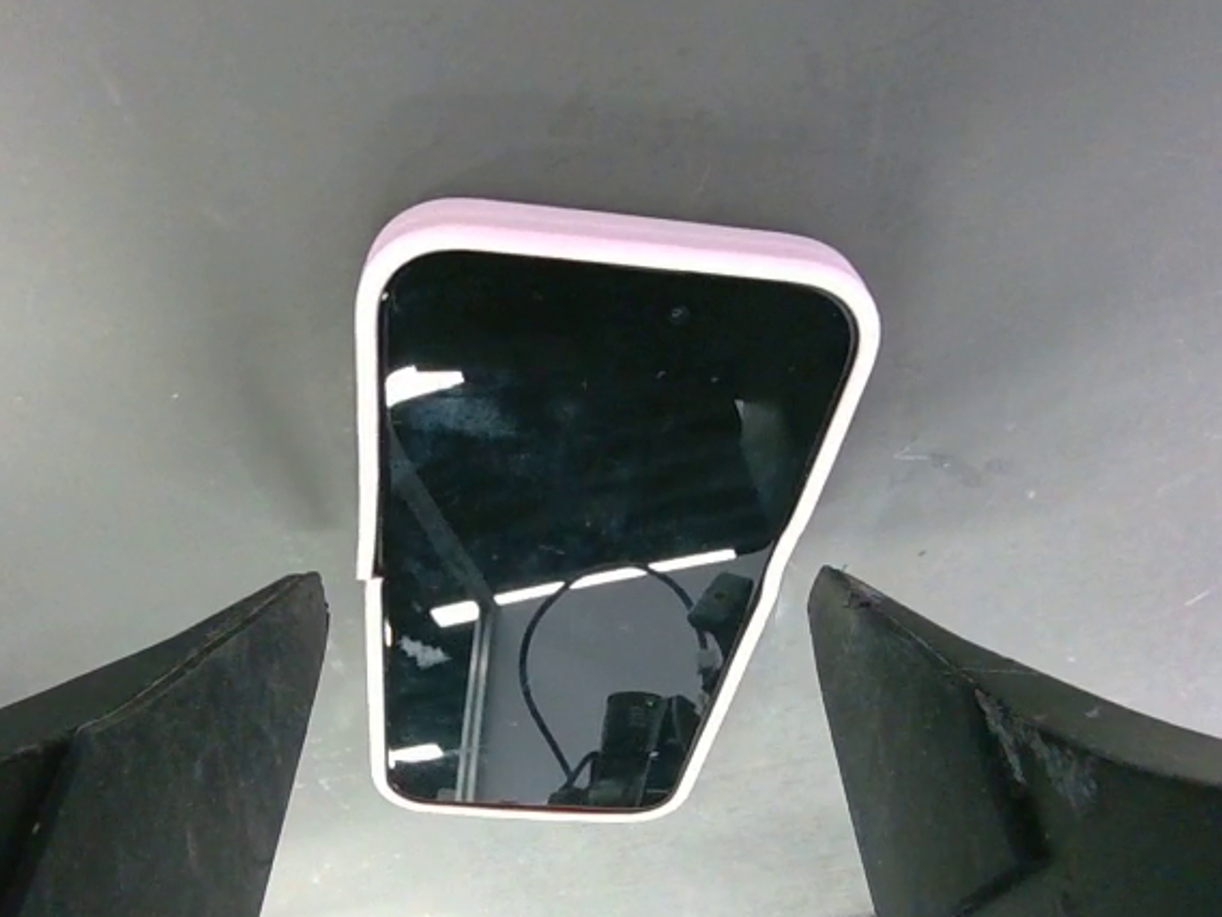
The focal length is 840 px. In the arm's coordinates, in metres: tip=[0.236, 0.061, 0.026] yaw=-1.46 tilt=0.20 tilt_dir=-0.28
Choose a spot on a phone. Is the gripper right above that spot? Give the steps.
Phone: pixel (600, 527)
Going straight down, the gripper lands at: (561, 571)
Gap right in the picture ≈ 0.006 m
Gap up in the picture ≈ 0.011 m
Picture right, in the arm's axes = (cos(yaw), sin(yaw)) = (cos(-1.46), sin(-1.46)) = (0.111, -0.994)
Picture up, in the arm's axes = (-sin(yaw), cos(yaw)) = (0.994, 0.111)
Move = gap right · picture right + gap up · picture up = 0.006 · (0.111, -0.994) + 0.011 · (0.994, 0.111) = (0.012, -0.005) m
Target = tip + move = (0.236, 0.061) + (0.012, -0.005) = (0.248, 0.056) m
Length of the move = √(0.012² + (-0.005)²) = 0.013 m
Lined up (within 0.02 m)? 0.013 < 0.02, so yes
